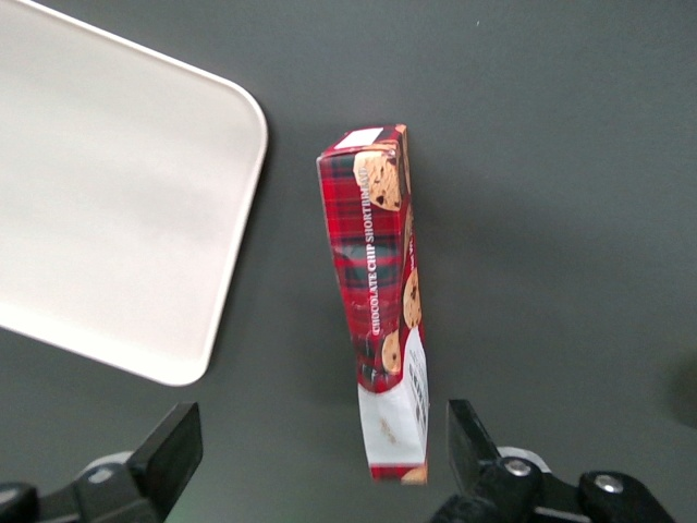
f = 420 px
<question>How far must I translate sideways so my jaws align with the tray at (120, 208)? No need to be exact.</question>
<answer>Left by 6 inches.</answer>
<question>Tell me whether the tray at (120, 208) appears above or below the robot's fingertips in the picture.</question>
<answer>The tray at (120, 208) appears above the robot's fingertips in the picture.</answer>
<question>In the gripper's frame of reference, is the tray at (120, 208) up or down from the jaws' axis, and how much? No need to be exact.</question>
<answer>The up/down move of the end effector in its own frame that lines it up with the tray at (120, 208) is 3 inches up.</answer>
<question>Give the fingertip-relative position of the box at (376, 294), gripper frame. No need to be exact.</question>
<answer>Right by 1 inch, then up by 1 inch, then forward by 3 inches.</answer>
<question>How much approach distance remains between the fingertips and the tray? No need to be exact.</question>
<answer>7 inches.</answer>
